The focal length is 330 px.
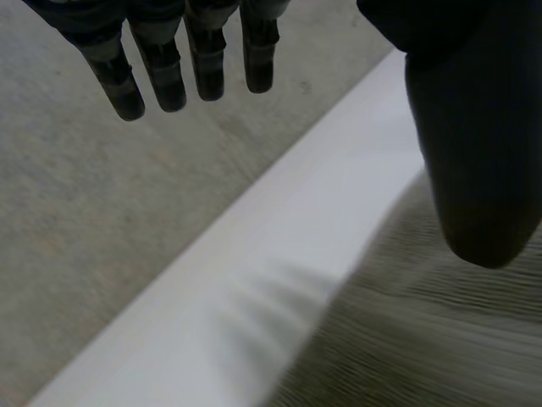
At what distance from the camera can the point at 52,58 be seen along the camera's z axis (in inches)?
18.23

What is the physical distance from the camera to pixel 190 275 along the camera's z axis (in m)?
0.48

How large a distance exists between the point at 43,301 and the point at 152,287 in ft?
0.48

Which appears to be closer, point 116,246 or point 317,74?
point 116,246

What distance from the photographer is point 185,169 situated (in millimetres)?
560

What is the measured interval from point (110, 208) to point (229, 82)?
295 millimetres

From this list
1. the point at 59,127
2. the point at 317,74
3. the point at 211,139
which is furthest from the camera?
the point at 317,74

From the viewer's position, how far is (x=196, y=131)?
566 mm

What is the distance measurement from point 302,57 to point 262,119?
0.16 m

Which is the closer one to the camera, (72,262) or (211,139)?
(72,262)

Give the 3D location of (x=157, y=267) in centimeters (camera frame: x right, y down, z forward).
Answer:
(-18.6, 10.0, 54.3)

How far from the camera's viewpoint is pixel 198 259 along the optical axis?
499mm

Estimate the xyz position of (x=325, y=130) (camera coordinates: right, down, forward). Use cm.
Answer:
(9.9, -14.0, 60.9)

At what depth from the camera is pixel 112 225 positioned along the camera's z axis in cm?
50.8

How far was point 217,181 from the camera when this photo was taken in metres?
0.59

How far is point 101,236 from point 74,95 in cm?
21.0

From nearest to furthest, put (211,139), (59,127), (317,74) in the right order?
(59,127)
(211,139)
(317,74)

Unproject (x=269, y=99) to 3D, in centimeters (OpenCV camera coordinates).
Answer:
(-0.4, -20.3, 63.2)

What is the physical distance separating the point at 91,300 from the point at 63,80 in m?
0.32

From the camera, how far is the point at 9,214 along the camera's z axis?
17.58 inches

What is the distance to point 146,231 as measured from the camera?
53.3cm

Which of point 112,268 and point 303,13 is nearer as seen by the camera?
point 112,268

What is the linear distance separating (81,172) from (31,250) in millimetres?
127
